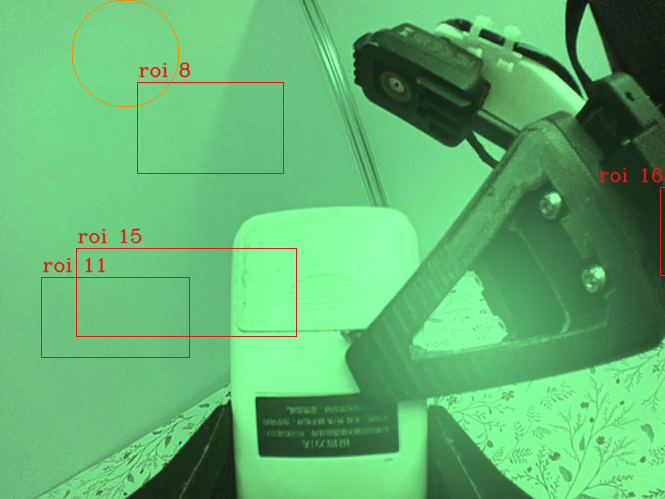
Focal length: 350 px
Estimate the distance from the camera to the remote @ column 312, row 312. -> ~9.2 cm
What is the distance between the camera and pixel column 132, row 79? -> ~52.4 cm
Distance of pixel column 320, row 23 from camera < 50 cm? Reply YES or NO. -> NO
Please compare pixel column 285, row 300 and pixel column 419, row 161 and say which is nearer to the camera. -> pixel column 285, row 300
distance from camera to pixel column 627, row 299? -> ~6.1 cm
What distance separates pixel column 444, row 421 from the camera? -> ~8.1 cm
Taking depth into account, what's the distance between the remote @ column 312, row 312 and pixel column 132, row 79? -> ~63.9 cm
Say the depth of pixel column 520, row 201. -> ~7.6 cm
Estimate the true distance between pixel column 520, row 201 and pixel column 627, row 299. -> ~3.6 cm
